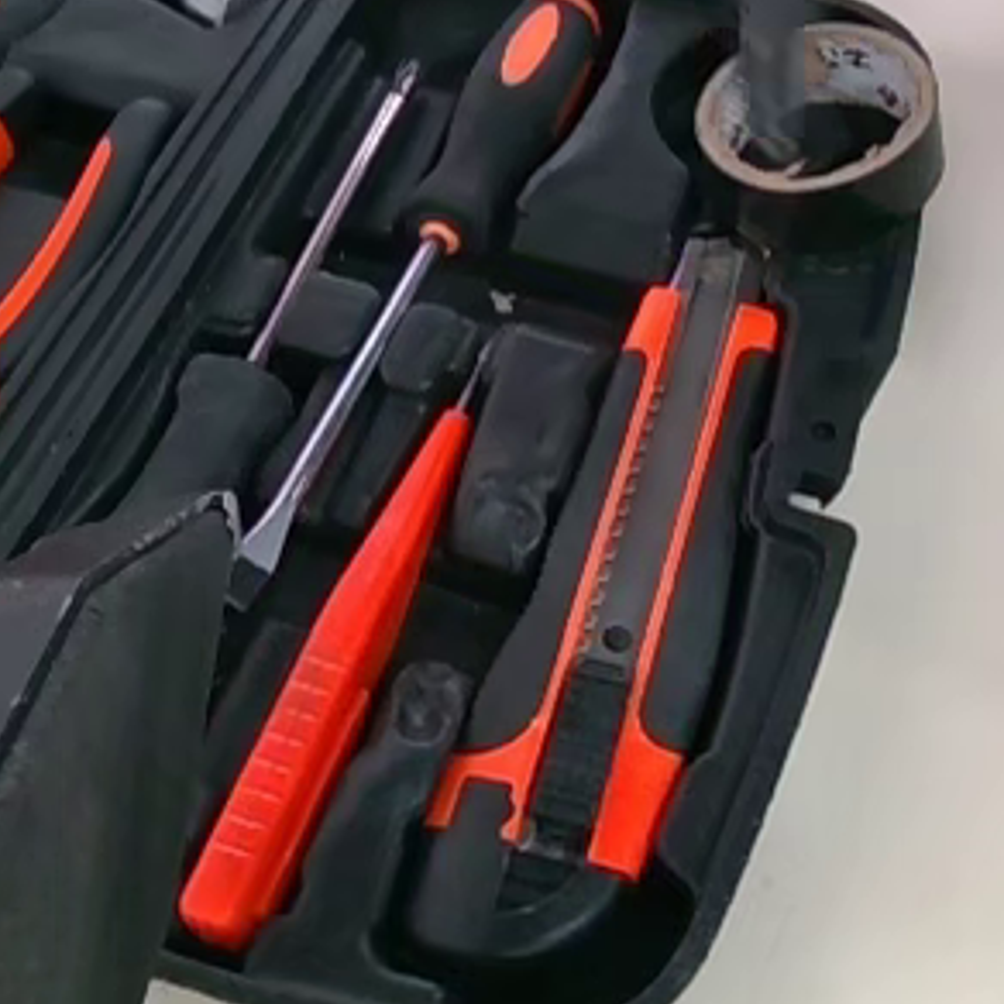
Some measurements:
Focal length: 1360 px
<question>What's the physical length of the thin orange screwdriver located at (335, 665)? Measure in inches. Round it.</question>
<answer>around 4 inches</answer>
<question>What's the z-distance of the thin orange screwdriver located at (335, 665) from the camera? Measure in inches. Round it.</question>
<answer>around 9 inches</answer>
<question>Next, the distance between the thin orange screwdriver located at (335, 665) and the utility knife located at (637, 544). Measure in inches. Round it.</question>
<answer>around 2 inches</answer>
